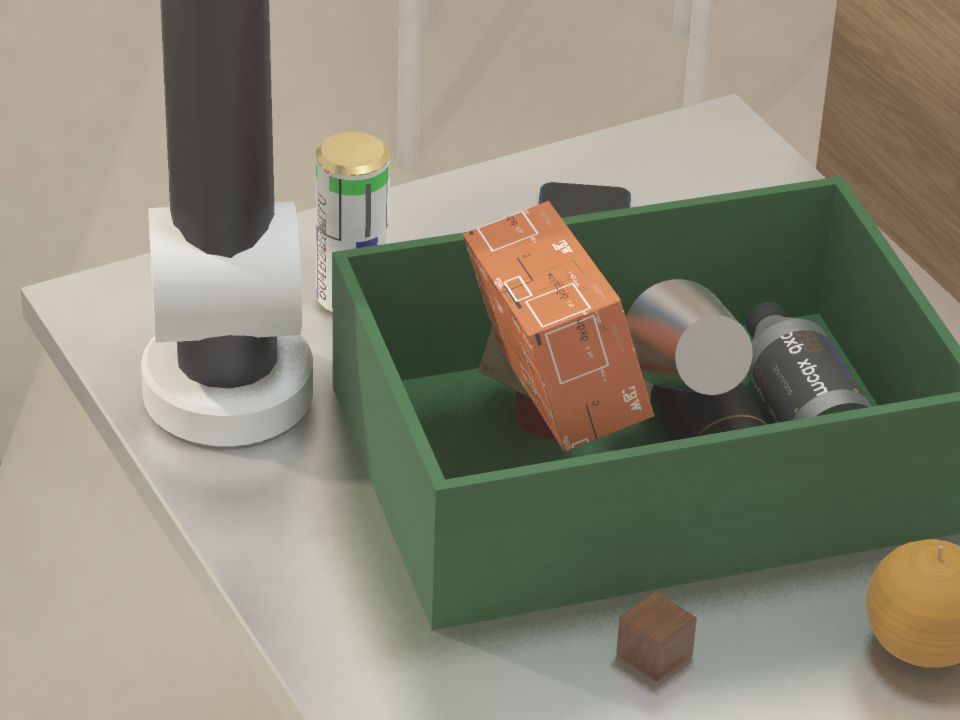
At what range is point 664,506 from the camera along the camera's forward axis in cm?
184.3

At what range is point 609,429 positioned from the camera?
71.89 inches

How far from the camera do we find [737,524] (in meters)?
1.872

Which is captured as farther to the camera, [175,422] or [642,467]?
[175,422]

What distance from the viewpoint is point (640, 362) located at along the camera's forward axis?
1920 mm

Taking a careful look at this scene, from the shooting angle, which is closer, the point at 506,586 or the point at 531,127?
the point at 506,586

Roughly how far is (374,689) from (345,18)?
8.084 ft

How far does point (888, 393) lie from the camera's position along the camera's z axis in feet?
6.625

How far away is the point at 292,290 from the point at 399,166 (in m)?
1.947

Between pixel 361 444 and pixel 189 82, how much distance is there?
0.287 meters

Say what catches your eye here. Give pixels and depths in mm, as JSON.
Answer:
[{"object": "block", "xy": [656, 636], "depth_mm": 1801}, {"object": "box", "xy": [559, 325], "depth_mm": 1782}]

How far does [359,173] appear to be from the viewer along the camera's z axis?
2.028 metres

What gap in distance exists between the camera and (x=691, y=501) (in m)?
1.847

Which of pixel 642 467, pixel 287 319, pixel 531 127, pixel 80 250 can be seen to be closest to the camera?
pixel 642 467

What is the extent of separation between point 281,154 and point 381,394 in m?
2.028

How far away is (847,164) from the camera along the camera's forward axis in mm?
2434

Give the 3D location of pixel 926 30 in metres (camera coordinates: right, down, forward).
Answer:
(0.355, -0.262, 2.271)

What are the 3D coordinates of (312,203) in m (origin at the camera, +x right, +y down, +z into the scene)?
(-0.223, -0.208, 3.793)
